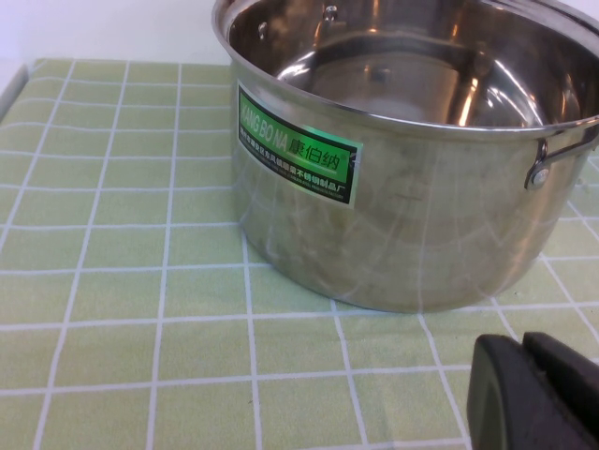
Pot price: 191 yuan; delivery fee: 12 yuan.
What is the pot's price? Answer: The pot's price is 191 yuan.
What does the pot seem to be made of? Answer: Shiny metal, likely stainless steel
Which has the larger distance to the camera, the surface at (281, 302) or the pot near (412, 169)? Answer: surface at (281, 302)
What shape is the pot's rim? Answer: The pot's rim is round.
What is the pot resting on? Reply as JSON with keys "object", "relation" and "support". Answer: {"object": "pot", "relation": "on", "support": "tiled surface"}
